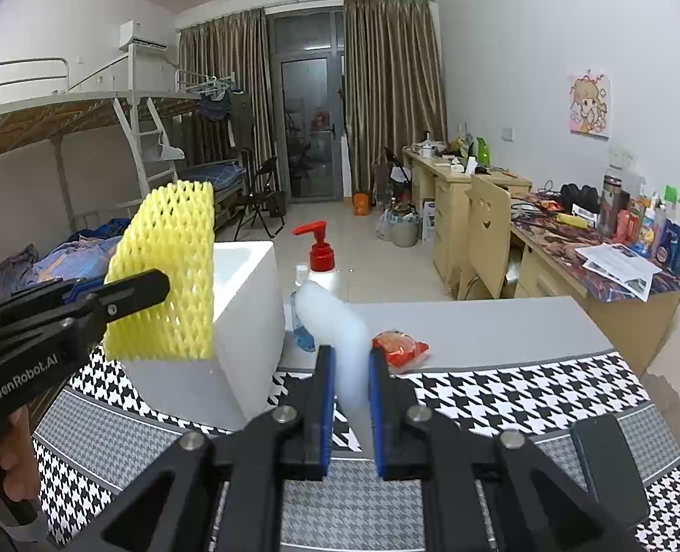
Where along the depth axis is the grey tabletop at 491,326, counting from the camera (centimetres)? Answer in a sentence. Its depth is about 44.9 centimetres.
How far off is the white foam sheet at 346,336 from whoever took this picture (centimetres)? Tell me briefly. About 11.9 centimetres.
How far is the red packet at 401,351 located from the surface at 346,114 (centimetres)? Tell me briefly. About 360.2 centimetres, straight-line.
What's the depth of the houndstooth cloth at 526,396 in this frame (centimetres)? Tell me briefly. About 31.6 centimetres from the camera.
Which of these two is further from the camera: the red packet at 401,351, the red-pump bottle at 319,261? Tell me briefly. The red packet, by depth.
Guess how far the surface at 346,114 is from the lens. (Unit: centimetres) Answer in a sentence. It's roughly 334.6 centimetres from the lens.
